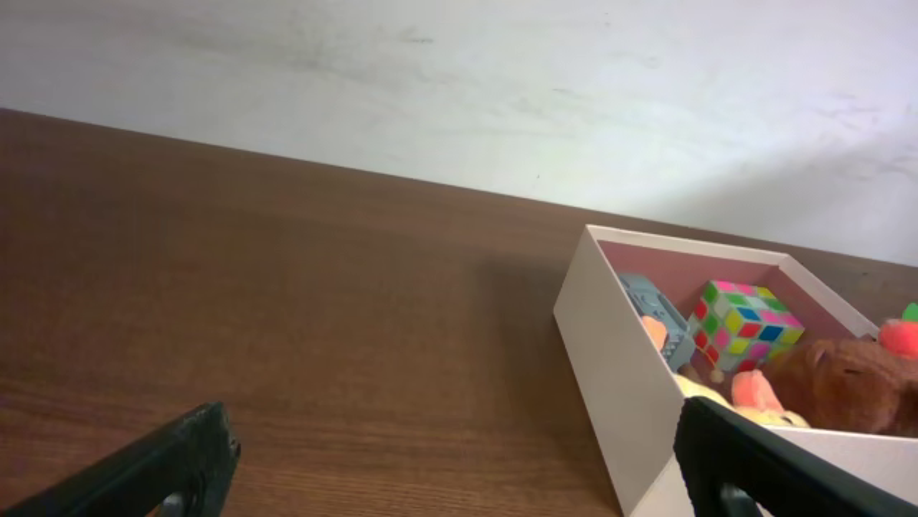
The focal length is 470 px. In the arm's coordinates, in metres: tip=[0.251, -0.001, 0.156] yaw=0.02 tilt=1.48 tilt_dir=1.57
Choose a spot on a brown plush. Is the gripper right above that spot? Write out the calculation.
Brown plush: at (842, 382)
Where the gripper would land: below the picture
Gap right in the picture: about 0.243 m
Gap up in the picture: about 0.127 m
Picture right, in the arm's axes = (cos(yaw), sin(yaw)) = (cos(0.02), sin(0.02)) = (1.000, 0.020)
Picture up, in the arm's axes = (-sin(yaw), cos(yaw)) = (-0.020, 1.000)
Move = gap right * picture right + gap up * picture up = 0.243 * (1.000, 0.020) + 0.127 * (-0.020, 1.000) = (0.240, 0.132) m
New position = tip + move = (0.251, -0.001) + (0.240, 0.132) = (0.491, 0.131) m
Distance to move = sqrt(0.240^2 + 0.132^2) = 0.274 m
Lined up (within 0.02 m)? 0.274 >= 0.02, so no
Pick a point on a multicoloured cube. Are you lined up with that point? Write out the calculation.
Multicoloured cube: at (743, 328)
Where the gripper would land: below the picture
Gap right in the picture: about 0.256 m
Gap up in the picture: about 0.224 m
Picture right, in the arm's axes = (cos(yaw), sin(yaw)) = (cos(0.02), sin(0.02)) = (1.000, 0.020)
Picture up, in the arm's axes = (-sin(yaw), cos(yaw)) = (-0.020, 1.000)
Move = gap right * picture right + gap up * picture up = 0.256 * (1.000, 0.020) + 0.224 * (-0.020, 1.000) = (0.252, 0.229) m
New position = tip + move = (0.251, -0.001) + (0.252, 0.229) = (0.503, 0.228) m
Distance to move = sqrt(0.252^2 + 0.229^2) = 0.341 m
Lined up (within 0.02 m)? 0.341 >= 0.02, so no
